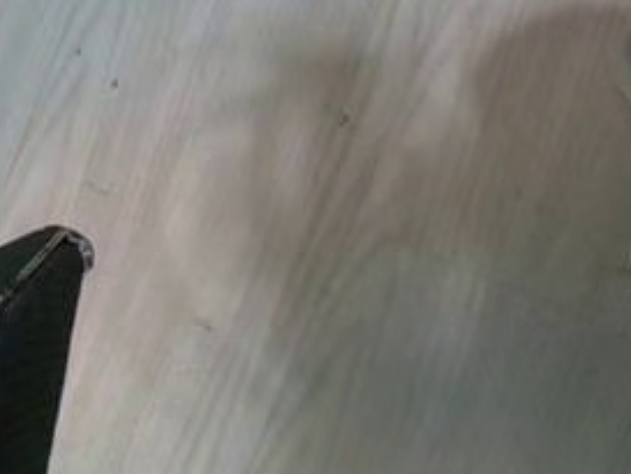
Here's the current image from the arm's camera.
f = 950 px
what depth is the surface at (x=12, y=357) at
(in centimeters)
8.8
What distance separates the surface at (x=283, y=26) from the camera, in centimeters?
42.8
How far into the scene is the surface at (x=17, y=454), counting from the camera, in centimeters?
9.1
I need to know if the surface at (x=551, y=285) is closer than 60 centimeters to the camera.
Yes.
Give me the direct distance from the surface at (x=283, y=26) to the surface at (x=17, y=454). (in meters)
0.358
